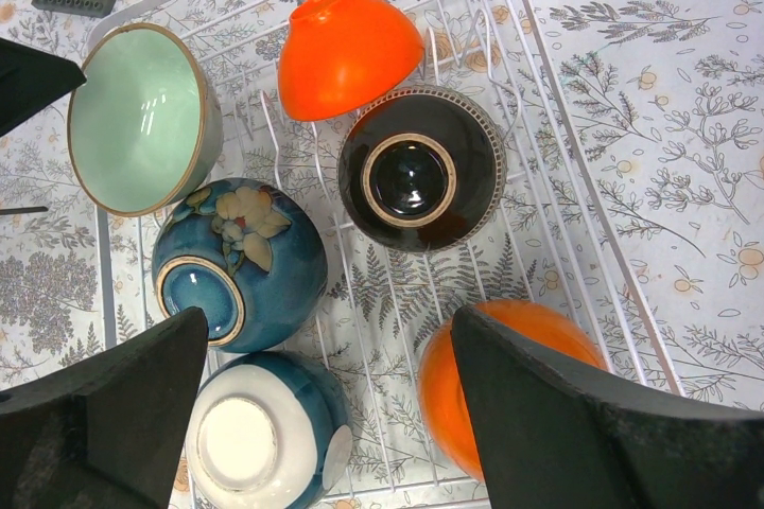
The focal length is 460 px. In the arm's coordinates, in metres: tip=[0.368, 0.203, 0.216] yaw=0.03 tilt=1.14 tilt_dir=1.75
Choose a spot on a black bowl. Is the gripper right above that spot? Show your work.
Black bowl: pixel (421, 158)
Where the gripper would land: (423, 346)
Error right in the image ≈ 0.020 m
Error up in the image ≈ 0.097 m
Image right, in the arm's axes = (cos(yaw), sin(yaw)) = (cos(0.03), sin(0.03)) = (1.000, 0.030)
Image up, in the arm's axes = (-sin(yaw), cos(yaw)) = (-0.030, 1.000)
Move = error right * image right + error up * image up = 0.020 * (1.000, 0.030) + 0.097 * (-0.030, 1.000) = (0.017, 0.098) m
Goal = tip + move = (0.368, 0.203) + (0.017, 0.098) = (0.385, 0.301) m
Distance to move = sqrt(0.017^2 + 0.098^2) = 0.099 m
Lined up (within 0.02 m)? 0.099 >= 0.02, so no
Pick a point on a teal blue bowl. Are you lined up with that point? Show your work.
Teal blue bowl: pixel (143, 113)
Where the gripper would land: (423, 346)
Error right in the image ≈ -0.165 m
Error up in the image ≈ 0.156 m
Image right, in the arm's axes = (cos(yaw), sin(yaw)) = (cos(0.03), sin(0.03)) = (1.000, 0.030)
Image up, in the arm's axes = (-sin(yaw), cos(yaw)) = (-0.030, 1.000)
Move = error right * image right + error up * image up = -0.165 * (1.000, 0.030) + 0.156 * (-0.030, 1.000) = (-0.170, 0.151) m
Goal = tip + move = (0.368, 0.203) + (-0.170, 0.151) = (0.198, 0.354) m
Distance to move = sqrt((-0.170)^2 + 0.151^2) = 0.227 m
Lined up (within 0.02 m)? 0.227 >= 0.02, so no
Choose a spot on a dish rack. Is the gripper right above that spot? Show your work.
Dish rack: pixel (513, 50)
Where the gripper would land: (423, 346)
Error right in the image ≈ 0.085 m
Error up in the image ≈ 0.232 m
Image right, in the arm's axes = (cos(yaw), sin(yaw)) = (cos(0.03), sin(0.03)) = (1.000, 0.030)
Image up, in the arm's axes = (-sin(yaw), cos(yaw)) = (-0.030, 1.000)
Move = error right * image right + error up * image up = 0.085 * (1.000, 0.030) + 0.232 * (-0.030, 1.000) = (0.078, 0.235) m
Goal = tip + move = (0.368, 0.203) + (0.078, 0.235) = (0.446, 0.438) m
Distance to move = sqrt(0.078^2 + 0.235^2) = 0.248 m
Lined up (within 0.02 m)? 0.248 >= 0.02, so no
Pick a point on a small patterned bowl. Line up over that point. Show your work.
Small patterned bowl: pixel (238, 255)
Where the gripper would land: (423, 346)
Error right in the image ≈ -0.087 m
Error up in the image ≈ 0.049 m
Image right, in the arm's axes = (cos(yaw), sin(yaw)) = (cos(0.03), sin(0.03)) = (1.000, 0.030)
Image up, in the arm's axes = (-sin(yaw), cos(yaw)) = (-0.030, 1.000)
Move = error right * image right + error up * image up = -0.087 * (1.000, 0.030) + 0.049 * (-0.030, 1.000) = (-0.088, 0.046) m
Goal = tip + move = (0.368, 0.203) + (-0.088, 0.046) = (0.280, 0.249) m
Distance to move = sqrt((-0.088)^2 + 0.046^2) = 0.099 m
Lined up already (within 0.02 m)? 0.099 >= 0.02, so no
